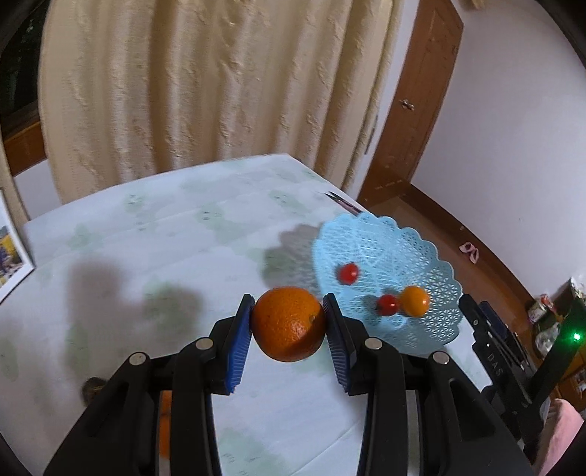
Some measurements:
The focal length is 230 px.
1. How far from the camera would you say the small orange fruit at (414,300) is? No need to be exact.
249 millimetres.
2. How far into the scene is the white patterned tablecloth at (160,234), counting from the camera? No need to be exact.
288 millimetres.
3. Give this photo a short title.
Gripper Holding Round Fruit
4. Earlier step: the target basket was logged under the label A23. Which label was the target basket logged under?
The target basket was logged under the label A23.
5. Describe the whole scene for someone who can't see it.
A black gripper holds a round orange fruit above a table with a pale patterned cover. Beside it is a light blue basket with a few red and orange fruits inside. Beige curtains, a brown door and a wooden floor are visible in the background.
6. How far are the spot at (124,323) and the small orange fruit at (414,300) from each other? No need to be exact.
339 millimetres.
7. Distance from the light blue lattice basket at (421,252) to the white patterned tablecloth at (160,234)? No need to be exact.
384 millimetres.
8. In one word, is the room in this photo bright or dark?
Bright
